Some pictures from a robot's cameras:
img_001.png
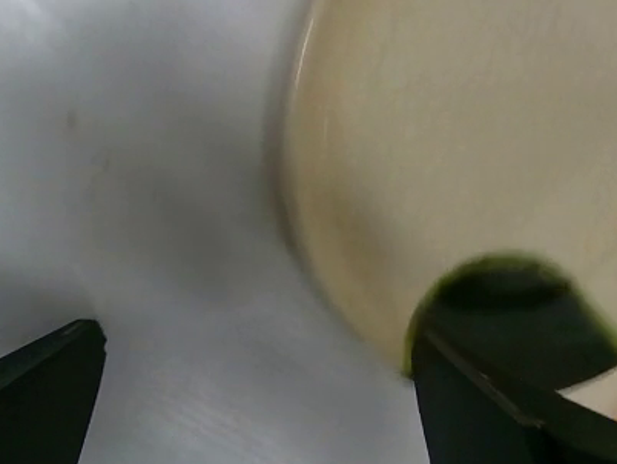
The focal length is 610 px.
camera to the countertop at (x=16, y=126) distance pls Maybe 13.0 centimetres.
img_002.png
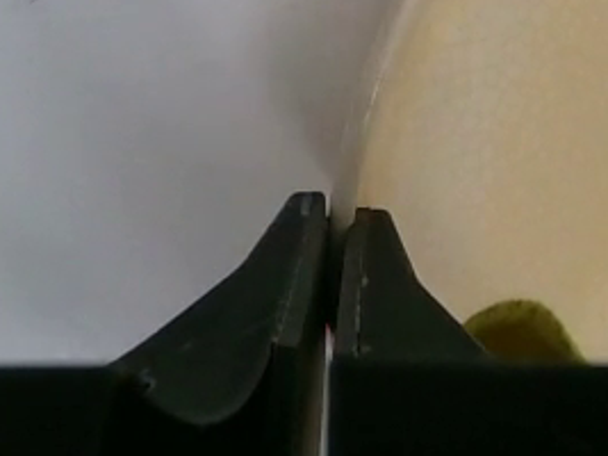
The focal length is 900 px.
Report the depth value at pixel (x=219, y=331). I'd say 9.2 centimetres.
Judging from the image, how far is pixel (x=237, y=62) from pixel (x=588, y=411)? Roughly 17.4 centimetres.
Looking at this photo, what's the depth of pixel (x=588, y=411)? It's about 3.3 centimetres away.
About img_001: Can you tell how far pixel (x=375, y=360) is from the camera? Its depth is about 17.6 centimetres.
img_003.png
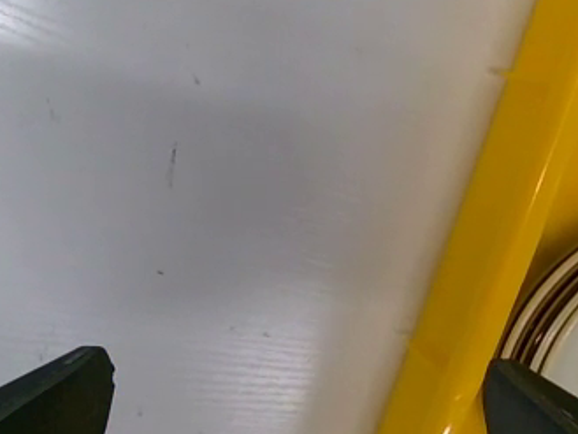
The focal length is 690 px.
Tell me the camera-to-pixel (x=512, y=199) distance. The depth is 25.5 centimetres.
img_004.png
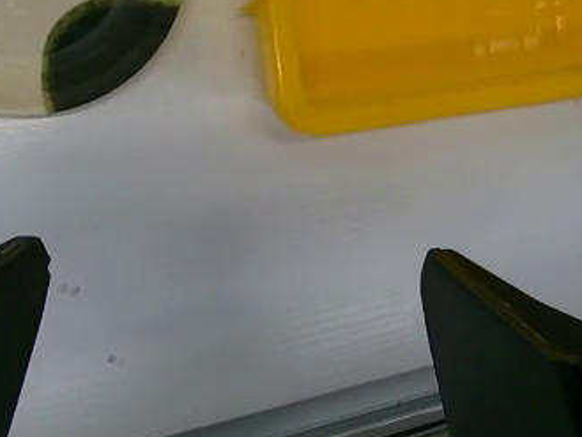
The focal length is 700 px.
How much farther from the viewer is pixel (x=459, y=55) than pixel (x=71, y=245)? 6.3 centimetres behind.
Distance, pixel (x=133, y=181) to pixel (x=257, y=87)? Roughly 7.8 centimetres in a straight line.
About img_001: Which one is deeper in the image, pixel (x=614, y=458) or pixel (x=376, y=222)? Pixel (x=376, y=222) is the more distant one.
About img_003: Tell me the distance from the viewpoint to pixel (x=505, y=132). I'd estimate 28.0 centimetres.
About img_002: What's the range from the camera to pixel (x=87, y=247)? I'd estimate 20.7 centimetres.
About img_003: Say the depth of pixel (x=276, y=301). Approximately 29.6 centimetres.
